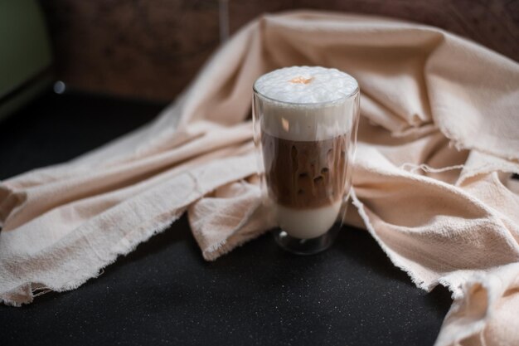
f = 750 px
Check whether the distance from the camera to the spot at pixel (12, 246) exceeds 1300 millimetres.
no
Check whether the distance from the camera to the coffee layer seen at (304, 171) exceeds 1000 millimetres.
no
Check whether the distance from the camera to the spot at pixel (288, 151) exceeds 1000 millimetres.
no
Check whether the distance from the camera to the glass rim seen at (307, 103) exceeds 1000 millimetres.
no
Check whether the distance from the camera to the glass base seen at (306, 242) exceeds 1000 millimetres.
no
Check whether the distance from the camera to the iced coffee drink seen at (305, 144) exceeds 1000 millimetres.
no
